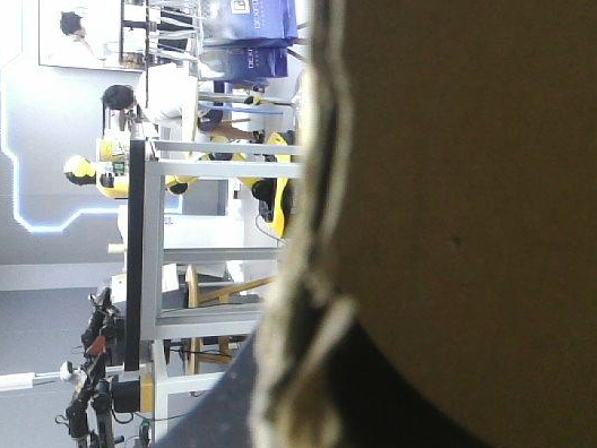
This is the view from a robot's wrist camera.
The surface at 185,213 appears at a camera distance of 630 centimetres.
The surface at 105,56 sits 423 centimetres from the camera.
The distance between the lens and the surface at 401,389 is 8 centimetres.
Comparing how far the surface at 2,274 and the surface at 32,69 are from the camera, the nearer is the surface at 32,69.
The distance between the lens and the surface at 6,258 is 482 centimetres.
